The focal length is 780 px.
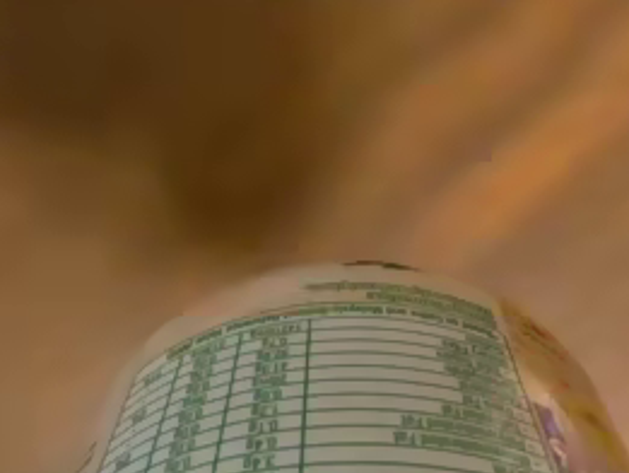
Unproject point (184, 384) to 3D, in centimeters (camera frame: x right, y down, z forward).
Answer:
(-1.3, 1.5, 7.6)

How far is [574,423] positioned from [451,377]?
0.014 meters

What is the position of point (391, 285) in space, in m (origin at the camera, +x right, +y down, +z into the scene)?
(0.008, 0.005, 0.085)

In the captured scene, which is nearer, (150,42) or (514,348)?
(514,348)

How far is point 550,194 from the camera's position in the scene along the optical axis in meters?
0.179

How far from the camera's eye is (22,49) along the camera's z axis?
0.540ft

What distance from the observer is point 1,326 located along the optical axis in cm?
17.2

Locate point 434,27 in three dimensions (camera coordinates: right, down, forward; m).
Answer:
(0.026, -0.045, 0.172)

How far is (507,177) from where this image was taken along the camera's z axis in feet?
0.583

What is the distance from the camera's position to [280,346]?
7.6cm

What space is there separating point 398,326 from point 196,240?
0.102m

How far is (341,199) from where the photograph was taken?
0.175m

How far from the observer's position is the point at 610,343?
185mm

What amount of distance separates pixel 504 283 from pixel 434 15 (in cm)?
6.2

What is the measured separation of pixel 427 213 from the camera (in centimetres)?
17.7

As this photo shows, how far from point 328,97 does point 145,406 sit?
0.107m

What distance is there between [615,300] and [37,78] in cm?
13.9

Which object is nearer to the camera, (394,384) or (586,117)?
(394,384)

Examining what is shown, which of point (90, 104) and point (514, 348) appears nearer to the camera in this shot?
point (514, 348)

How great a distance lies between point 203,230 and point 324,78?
0.138 ft

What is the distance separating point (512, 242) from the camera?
18.0 centimetres
